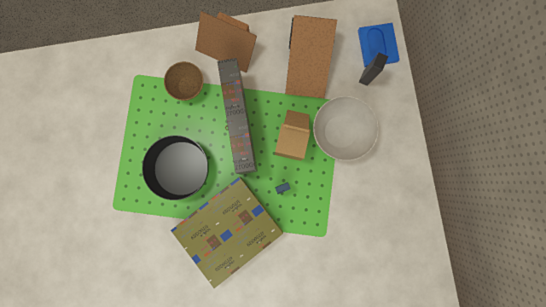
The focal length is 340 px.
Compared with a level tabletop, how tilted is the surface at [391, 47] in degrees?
1
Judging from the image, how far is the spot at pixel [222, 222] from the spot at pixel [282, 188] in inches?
5.7
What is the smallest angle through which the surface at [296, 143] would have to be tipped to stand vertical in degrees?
90
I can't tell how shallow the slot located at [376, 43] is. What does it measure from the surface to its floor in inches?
0.3
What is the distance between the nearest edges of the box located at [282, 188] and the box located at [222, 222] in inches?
1.6
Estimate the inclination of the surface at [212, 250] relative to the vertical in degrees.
90
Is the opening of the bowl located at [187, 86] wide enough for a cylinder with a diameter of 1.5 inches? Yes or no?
Yes
